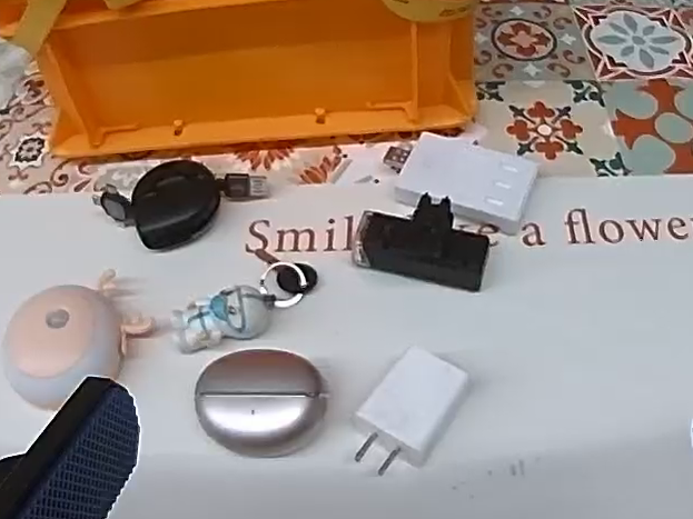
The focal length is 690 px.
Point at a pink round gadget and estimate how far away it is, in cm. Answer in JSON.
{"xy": [62, 347], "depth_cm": 30.7}
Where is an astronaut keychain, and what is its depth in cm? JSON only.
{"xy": [227, 316], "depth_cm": 33.0}
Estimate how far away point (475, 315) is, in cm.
35.6
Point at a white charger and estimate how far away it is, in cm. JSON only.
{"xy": [413, 405], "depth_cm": 30.0}
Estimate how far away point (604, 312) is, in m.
0.354
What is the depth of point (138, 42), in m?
0.377
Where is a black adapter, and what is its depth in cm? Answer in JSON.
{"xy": [424, 249], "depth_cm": 35.4}
